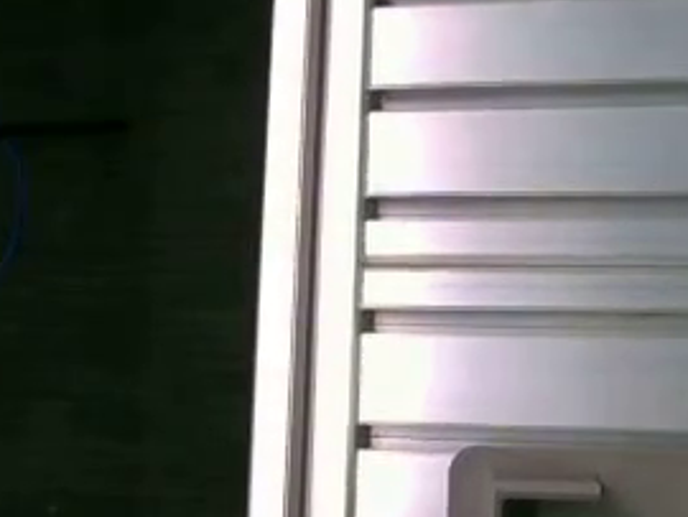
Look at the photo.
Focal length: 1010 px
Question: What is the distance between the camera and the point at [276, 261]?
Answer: around 346 mm

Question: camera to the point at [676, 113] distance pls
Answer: around 333 mm

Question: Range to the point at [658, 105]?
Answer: around 334 mm

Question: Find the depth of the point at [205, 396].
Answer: around 1118 mm

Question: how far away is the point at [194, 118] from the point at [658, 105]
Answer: around 876 mm

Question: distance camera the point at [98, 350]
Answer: around 1141 mm

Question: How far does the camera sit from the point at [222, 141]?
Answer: around 1151 mm

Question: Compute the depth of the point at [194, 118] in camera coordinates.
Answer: around 1159 mm

